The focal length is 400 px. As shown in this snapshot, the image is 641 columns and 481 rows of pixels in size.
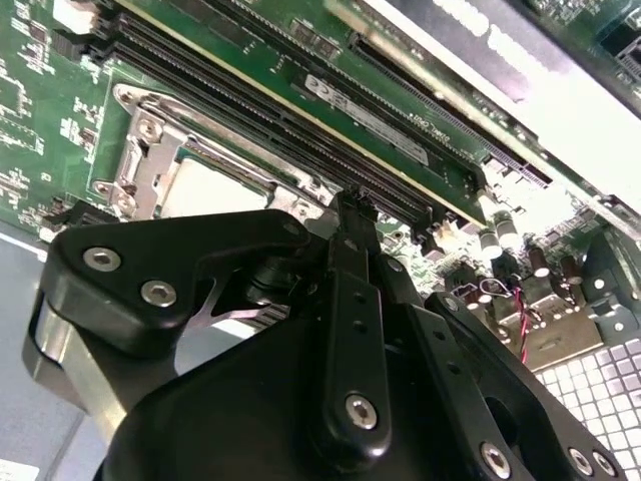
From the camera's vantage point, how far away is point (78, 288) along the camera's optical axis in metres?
0.066

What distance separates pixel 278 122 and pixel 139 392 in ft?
0.345

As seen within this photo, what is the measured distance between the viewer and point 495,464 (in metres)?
0.063

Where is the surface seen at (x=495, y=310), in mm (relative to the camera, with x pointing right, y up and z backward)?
(89, -36, -200)

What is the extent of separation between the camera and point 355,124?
0.121 metres

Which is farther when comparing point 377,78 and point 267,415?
point 377,78

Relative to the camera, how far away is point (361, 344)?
78 millimetres

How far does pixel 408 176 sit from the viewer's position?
0.120 meters

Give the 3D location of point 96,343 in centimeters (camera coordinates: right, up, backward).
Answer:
(-3.9, -1.8, -6.9)

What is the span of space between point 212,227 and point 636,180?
8.6 centimetres

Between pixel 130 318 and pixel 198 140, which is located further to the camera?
pixel 198 140

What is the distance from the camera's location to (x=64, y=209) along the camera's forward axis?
0.200 meters

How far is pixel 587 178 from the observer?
0.231ft

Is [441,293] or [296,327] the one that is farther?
[441,293]

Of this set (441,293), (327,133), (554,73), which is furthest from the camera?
(327,133)

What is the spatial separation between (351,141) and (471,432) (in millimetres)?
79

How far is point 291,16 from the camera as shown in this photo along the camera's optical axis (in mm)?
122

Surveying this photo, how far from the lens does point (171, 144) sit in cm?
15.4

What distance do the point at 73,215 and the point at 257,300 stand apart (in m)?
0.135

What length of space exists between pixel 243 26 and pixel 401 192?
82mm

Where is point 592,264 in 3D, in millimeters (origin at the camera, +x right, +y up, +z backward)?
(122, -11, -175)

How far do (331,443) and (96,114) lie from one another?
156mm

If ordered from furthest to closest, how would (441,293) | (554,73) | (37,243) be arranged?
(37,243)
(441,293)
(554,73)
